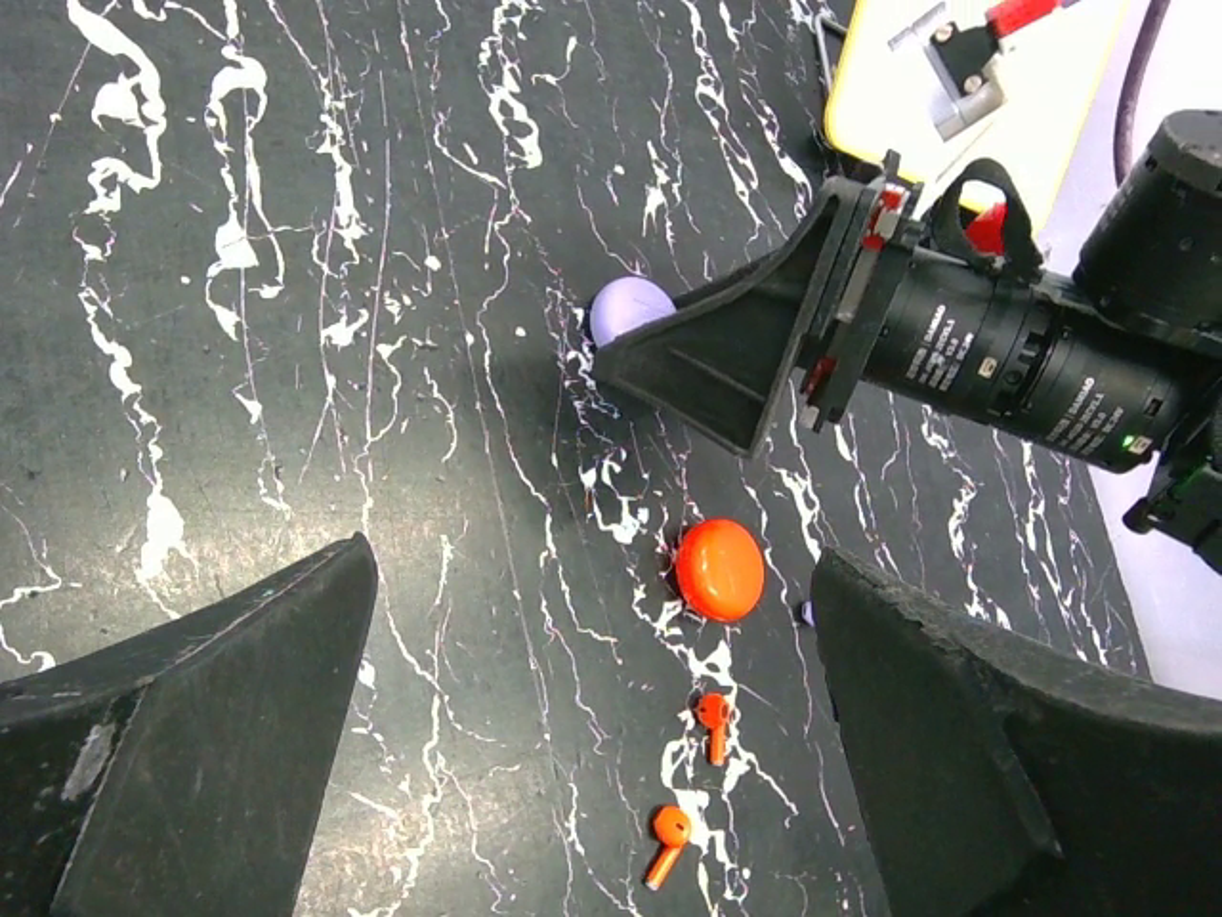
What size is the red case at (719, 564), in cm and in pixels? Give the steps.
Physical span ≈ 4.9 cm
Opposite edges: (719, 518), (719, 621)
Span in the image = 621 − 518 = 103 px
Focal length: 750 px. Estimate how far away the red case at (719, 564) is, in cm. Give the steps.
Distance from the camera = focal length × physical span / span in the image = 750 × 4.9 / 103 = 35.7 cm
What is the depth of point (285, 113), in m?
0.302
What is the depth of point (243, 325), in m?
0.273
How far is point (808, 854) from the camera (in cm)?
37.2
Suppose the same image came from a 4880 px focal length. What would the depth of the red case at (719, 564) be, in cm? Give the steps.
Distance from the camera = focal length × physical span / span in the image = 4880 × 4.9 / 103 = 232.2 cm
